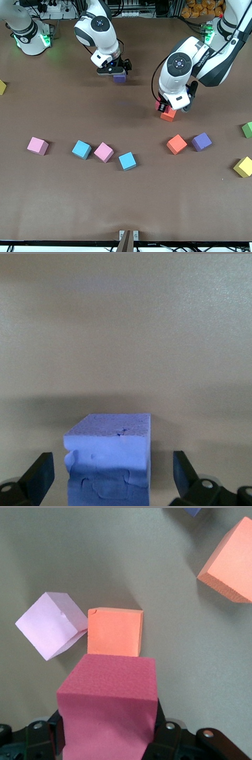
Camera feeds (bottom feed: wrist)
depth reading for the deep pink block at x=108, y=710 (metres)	0.116
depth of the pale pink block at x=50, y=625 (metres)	0.246
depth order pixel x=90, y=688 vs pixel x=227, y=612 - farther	pixel x=227, y=612
